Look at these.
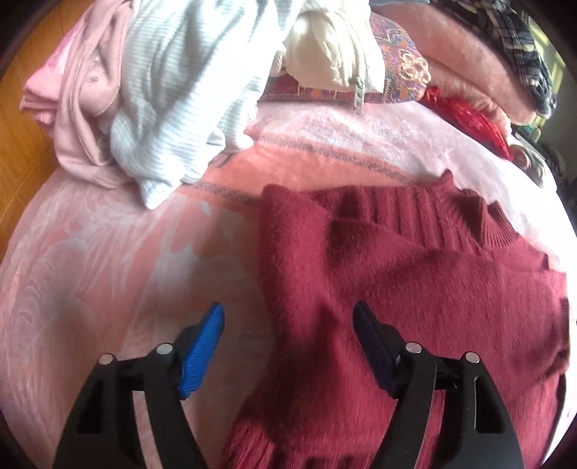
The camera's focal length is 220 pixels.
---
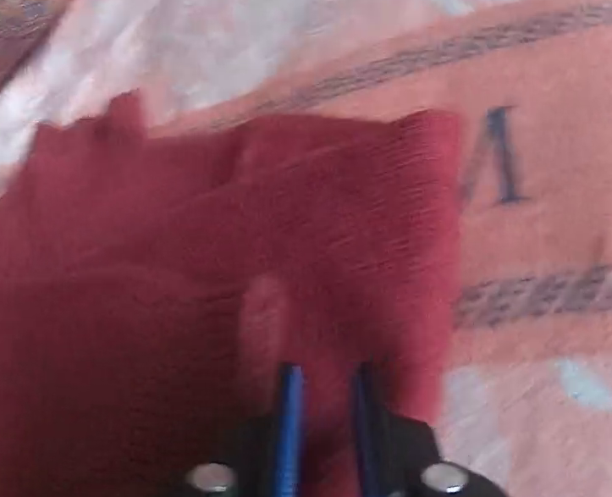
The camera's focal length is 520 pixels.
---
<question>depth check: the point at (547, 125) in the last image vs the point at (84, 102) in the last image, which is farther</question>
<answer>point at (84, 102) in the last image</answer>
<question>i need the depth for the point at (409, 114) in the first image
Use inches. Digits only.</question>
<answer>13.8</answer>
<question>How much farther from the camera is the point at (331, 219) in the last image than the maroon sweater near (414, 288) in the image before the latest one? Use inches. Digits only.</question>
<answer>1.2</answer>
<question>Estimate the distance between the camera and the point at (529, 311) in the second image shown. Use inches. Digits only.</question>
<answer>5.7</answer>
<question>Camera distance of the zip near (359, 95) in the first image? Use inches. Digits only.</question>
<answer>8.4</answer>
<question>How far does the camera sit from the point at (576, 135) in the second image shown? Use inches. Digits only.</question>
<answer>6.2</answer>
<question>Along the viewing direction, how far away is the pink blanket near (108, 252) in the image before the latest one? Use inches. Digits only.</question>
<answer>6.8</answer>
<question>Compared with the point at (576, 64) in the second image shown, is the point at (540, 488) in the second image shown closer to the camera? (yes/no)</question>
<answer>yes</answer>
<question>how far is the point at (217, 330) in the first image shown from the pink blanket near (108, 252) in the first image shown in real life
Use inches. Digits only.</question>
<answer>6.7</answer>
